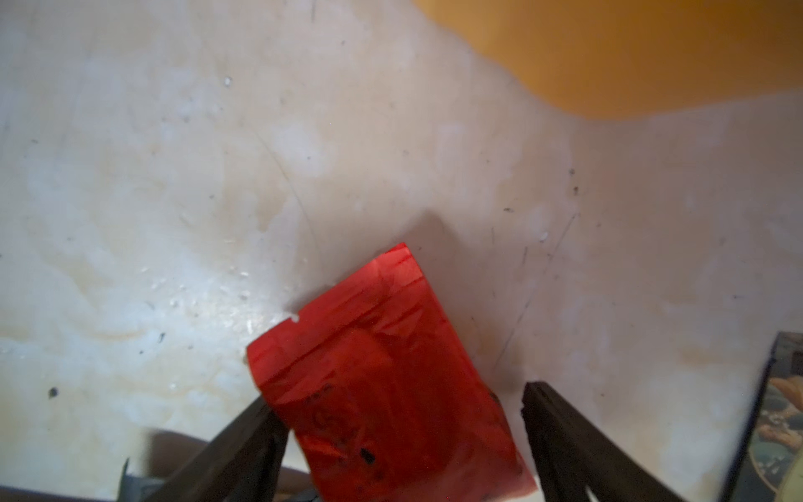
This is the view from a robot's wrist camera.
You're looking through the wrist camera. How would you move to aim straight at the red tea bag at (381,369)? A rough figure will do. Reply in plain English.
To aim the arm at the red tea bag at (381,369), jog it 0.01m left and 0.03m up.
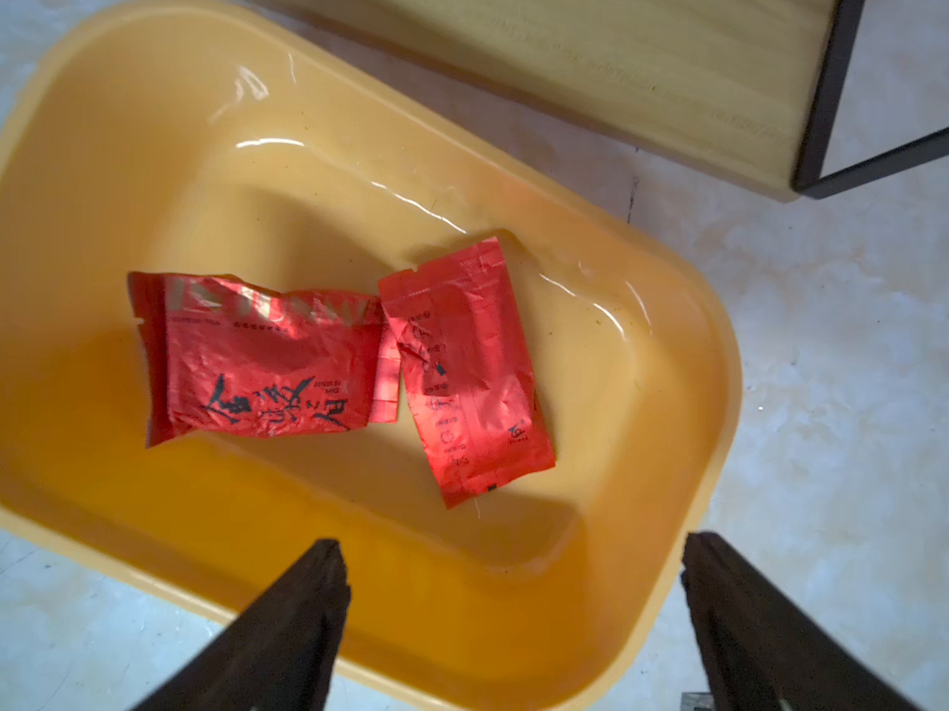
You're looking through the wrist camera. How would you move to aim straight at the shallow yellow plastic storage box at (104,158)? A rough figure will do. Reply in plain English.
To aim the arm at the shallow yellow plastic storage box at (104,158), jog it 0.15m left and 0.07m up.
